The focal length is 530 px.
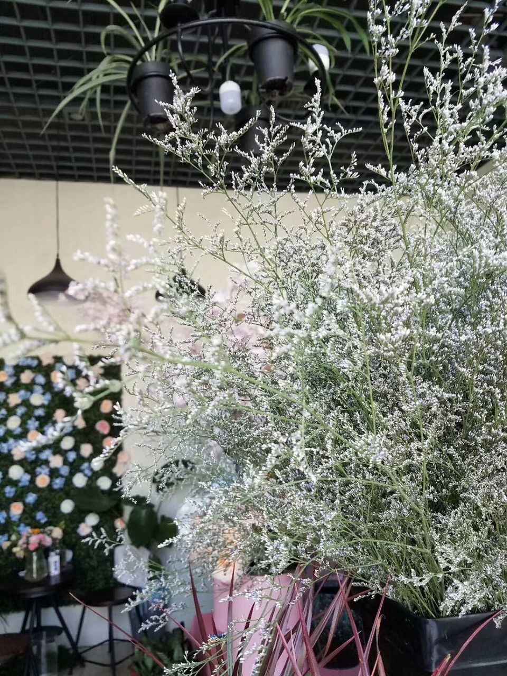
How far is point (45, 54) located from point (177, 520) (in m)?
3.03

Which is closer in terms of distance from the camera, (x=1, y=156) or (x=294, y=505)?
(x=294, y=505)

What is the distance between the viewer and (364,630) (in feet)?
2.27

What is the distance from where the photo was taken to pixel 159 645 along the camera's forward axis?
271cm

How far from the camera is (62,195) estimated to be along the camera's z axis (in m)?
4.42

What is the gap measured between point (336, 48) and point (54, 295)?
6.96ft

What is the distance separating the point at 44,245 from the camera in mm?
4359

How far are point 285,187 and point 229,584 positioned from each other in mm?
655

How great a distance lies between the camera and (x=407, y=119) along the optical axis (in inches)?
22.4

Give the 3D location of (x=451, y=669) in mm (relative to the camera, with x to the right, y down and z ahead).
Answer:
(190, 319, 512)

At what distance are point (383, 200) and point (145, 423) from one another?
1.12ft

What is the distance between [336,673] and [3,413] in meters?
4.04

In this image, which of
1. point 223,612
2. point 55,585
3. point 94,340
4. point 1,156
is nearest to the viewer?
point 94,340

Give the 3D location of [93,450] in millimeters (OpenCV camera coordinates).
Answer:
(-1281, 904, 4273)

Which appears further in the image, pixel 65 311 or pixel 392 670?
pixel 65 311

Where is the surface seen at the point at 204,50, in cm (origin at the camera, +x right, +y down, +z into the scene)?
(-26, -152, 281)

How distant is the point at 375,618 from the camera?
0.54 meters

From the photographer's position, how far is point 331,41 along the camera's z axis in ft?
9.39

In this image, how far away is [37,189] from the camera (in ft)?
14.4

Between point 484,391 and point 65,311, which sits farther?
point 65,311

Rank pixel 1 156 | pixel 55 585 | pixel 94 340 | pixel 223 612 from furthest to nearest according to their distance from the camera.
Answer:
1. pixel 1 156
2. pixel 55 585
3. pixel 223 612
4. pixel 94 340

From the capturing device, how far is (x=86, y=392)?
37cm

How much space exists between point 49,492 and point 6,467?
0.38 m
